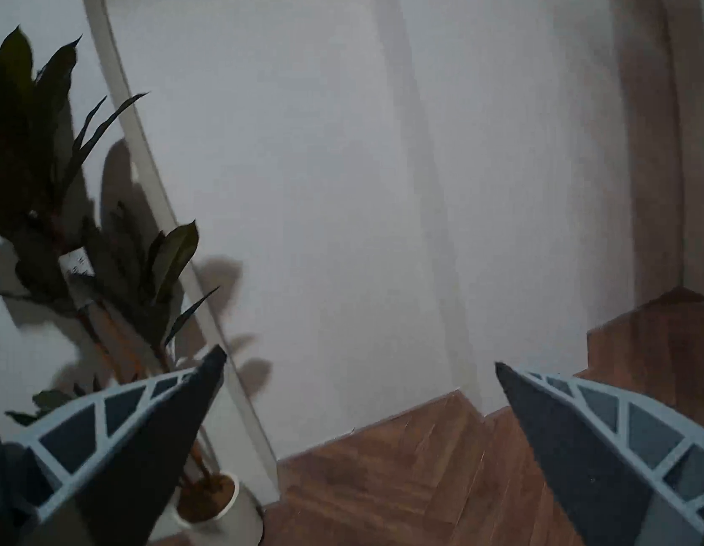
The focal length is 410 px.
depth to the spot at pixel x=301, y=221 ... 137 centimeters
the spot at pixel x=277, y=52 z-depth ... 120 centimeters
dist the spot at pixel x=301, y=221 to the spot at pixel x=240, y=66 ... 51 centimeters
